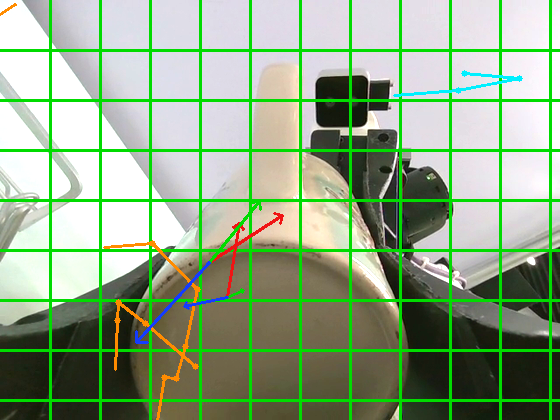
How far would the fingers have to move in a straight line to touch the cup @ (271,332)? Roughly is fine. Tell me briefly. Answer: Distance from the fingertips to the cup @ (271,332): 6 cm.
